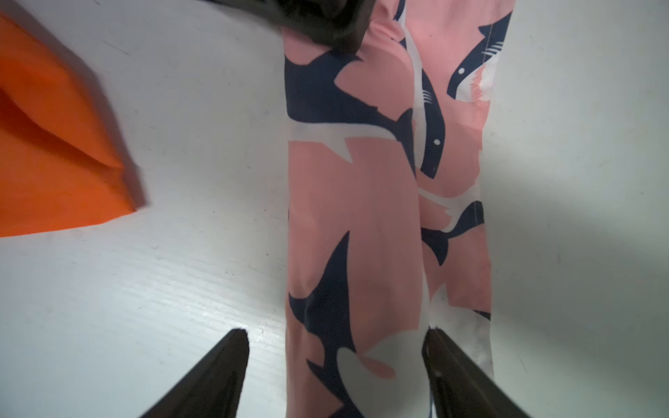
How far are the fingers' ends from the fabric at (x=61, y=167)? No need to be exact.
~0.16 m

